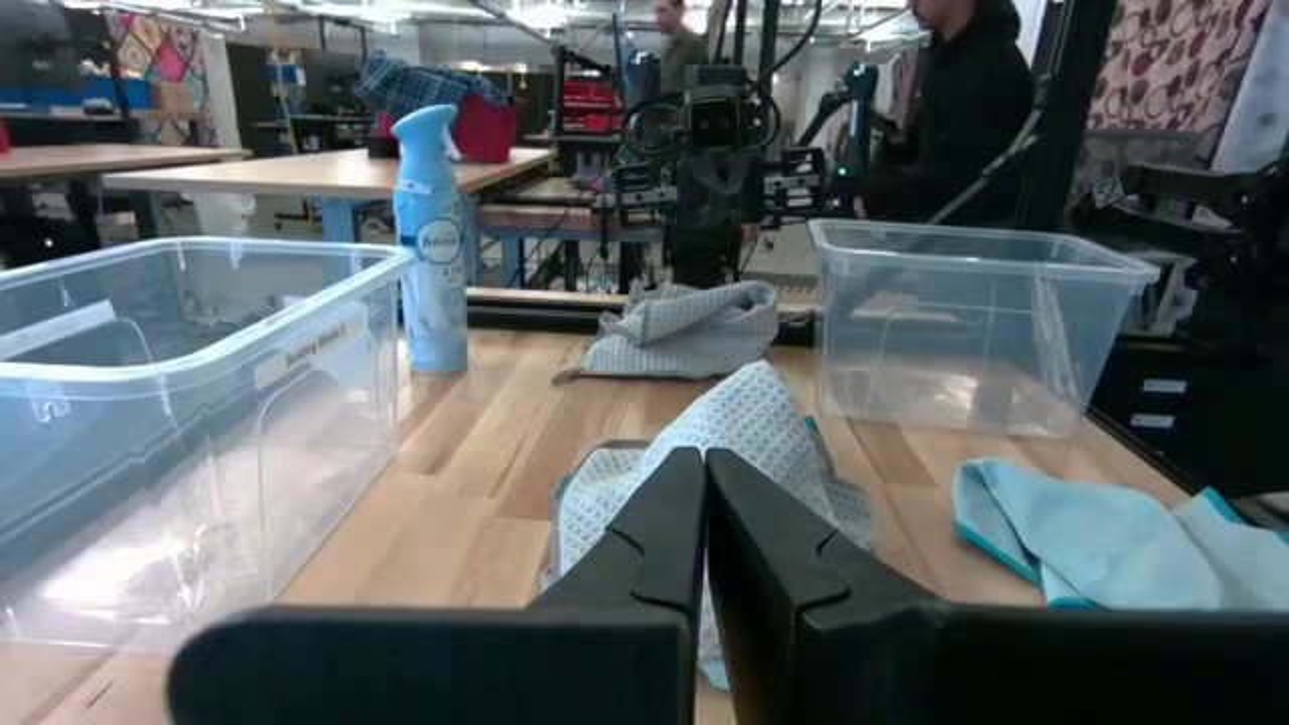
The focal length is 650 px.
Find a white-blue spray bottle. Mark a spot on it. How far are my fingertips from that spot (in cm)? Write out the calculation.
Where the fingertips would meet: at (709, 482), depth ≈ 11.0 cm
White-blue spray bottle: at (427, 200), depth ≈ 58.0 cm
Ahead = object depth − fingertip depth = 58.0 − 11.0 = 47.0 cm
Right of the fingertips ≈ -20.7 cm
Down from the fingertips ≈ -16.9 cm
Distance = √(ahead² + right² + down²) = √(47.0² + (-20.7)² + (-16.9)²) = 54.1 cm
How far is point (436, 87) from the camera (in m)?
1.997
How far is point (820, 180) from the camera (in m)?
0.583
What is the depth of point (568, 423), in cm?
54.9
